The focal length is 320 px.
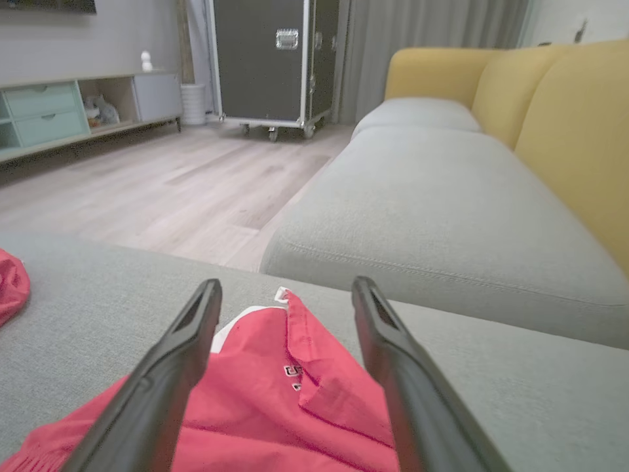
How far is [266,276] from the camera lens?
14.90 inches

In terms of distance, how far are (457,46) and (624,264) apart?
2.947 m

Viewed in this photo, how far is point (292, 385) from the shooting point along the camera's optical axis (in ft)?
0.656

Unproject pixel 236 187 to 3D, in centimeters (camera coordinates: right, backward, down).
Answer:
(-40.3, -167.0, -25.2)

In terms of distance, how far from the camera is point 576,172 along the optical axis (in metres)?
0.790

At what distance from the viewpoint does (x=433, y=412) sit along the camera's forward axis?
0.064 m

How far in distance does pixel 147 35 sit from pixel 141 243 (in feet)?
7.993

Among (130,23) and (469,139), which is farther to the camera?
(130,23)

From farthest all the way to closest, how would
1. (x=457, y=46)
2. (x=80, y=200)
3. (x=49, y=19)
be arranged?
(x=457, y=46) → (x=49, y=19) → (x=80, y=200)

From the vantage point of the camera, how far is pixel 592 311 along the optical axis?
17.69 inches

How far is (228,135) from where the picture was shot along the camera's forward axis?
274.8 centimetres

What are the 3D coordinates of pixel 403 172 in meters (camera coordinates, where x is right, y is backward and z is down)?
(0.196, -0.760, -0.140)

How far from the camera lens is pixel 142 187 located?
162.0cm

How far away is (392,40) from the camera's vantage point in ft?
9.863

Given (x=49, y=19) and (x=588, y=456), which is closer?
(x=588, y=456)

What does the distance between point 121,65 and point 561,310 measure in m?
3.090

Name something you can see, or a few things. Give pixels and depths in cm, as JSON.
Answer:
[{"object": "black wheeled case", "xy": [268, 59], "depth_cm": 230.7}, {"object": "garment", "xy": [282, 393], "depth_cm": 19.2}, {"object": "yellow backrest", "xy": [616, 164], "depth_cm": 64.6}, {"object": "sideboard", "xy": [13, 111], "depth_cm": 152.6}]

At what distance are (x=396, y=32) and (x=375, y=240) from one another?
3075 millimetres
